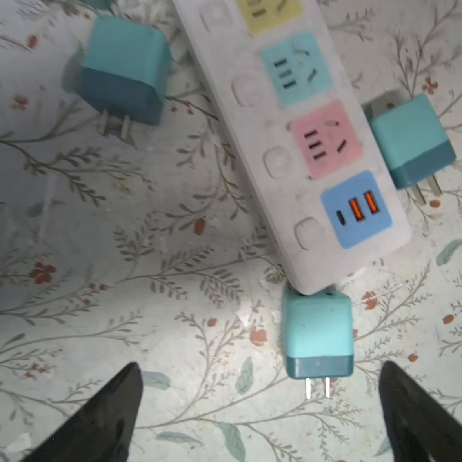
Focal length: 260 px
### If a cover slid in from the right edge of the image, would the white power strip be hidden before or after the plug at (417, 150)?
After.

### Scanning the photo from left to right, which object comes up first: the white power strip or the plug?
The white power strip.

